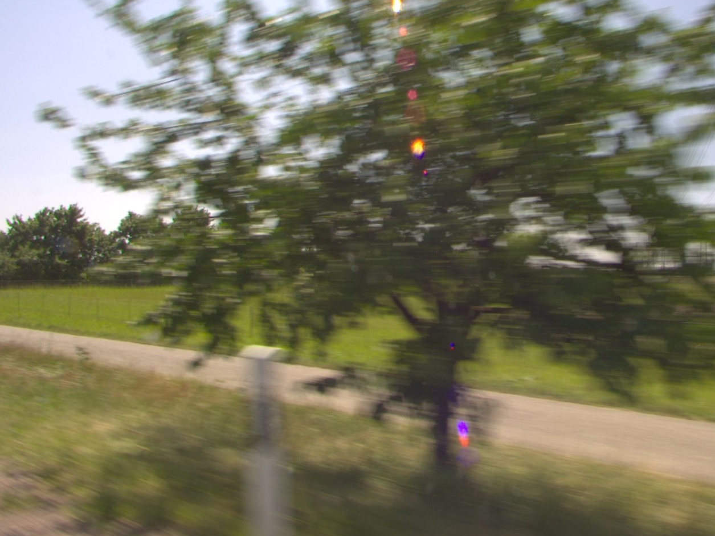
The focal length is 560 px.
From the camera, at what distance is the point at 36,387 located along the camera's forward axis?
26.3 feet

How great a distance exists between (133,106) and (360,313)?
8.29 feet

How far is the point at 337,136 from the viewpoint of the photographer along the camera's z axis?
4666 millimetres

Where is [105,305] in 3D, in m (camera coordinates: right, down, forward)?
(-14.43, 2.04, 34.96)

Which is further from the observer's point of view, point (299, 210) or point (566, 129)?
point (299, 210)

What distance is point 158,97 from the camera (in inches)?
194

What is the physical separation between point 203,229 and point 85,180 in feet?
3.97

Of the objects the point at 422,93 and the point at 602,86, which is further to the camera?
the point at 422,93

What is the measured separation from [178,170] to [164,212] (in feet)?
1.33

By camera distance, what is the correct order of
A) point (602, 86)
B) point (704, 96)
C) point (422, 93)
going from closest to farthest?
point (602, 86) → point (422, 93) → point (704, 96)

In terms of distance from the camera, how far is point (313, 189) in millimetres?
4400

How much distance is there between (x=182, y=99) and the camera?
16.0ft

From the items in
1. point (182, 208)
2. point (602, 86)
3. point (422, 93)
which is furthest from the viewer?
point (182, 208)

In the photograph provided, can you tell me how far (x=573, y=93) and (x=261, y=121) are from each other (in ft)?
12.1

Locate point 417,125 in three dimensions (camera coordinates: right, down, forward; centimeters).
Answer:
(44, -100, 406)

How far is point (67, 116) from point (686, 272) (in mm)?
5144

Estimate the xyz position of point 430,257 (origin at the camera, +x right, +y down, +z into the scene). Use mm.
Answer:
(560, -74, 4173)

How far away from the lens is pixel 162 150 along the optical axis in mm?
5049

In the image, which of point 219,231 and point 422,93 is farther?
point 219,231

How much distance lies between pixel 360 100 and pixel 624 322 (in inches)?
105

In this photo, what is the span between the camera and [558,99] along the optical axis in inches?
132

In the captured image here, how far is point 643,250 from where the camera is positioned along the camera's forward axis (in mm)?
4815

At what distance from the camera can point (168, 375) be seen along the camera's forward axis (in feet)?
39.9
